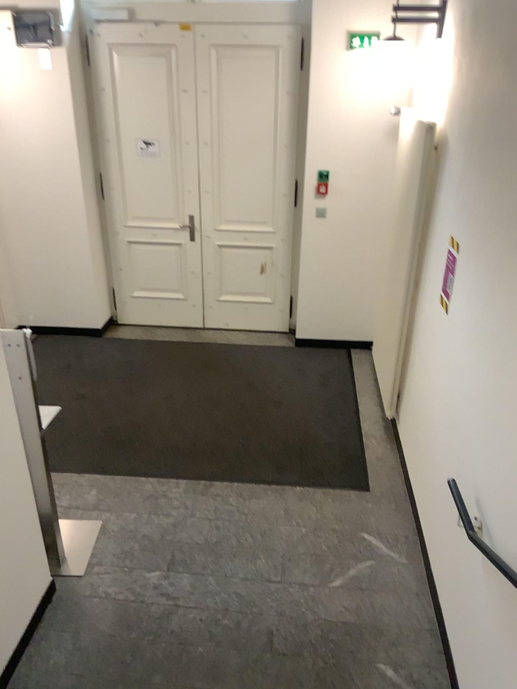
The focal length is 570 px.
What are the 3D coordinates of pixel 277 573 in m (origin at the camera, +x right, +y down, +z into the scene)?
(0.11, 1.27, 3.06)

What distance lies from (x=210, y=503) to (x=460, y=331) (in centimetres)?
186

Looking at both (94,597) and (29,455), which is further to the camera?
(94,597)

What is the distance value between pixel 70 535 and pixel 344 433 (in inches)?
79.9

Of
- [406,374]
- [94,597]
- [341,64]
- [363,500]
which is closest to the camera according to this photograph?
[94,597]

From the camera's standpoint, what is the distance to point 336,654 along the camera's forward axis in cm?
264

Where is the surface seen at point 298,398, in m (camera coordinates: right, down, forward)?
(0.34, 0.50, 4.67)

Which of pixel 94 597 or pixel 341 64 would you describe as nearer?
pixel 94 597

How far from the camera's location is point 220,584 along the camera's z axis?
298 centimetres

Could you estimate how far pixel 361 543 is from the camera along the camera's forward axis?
3248 millimetres

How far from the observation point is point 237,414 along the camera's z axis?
445 centimetres

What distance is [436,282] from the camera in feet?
10.8

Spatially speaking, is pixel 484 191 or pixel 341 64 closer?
pixel 484 191

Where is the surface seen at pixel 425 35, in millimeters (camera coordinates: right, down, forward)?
(1001, -1799, 3395)

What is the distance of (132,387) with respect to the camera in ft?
15.7

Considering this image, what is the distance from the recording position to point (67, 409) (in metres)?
4.45

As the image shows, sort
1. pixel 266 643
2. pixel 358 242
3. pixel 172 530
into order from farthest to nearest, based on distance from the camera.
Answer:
pixel 358 242 → pixel 172 530 → pixel 266 643

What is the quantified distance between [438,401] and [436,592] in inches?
37.5

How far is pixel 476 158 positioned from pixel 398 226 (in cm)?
166

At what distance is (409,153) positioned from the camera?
3.92m

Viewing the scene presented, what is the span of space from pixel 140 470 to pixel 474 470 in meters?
2.26

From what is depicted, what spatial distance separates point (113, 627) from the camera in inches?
108

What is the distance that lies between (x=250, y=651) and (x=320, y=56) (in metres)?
4.19
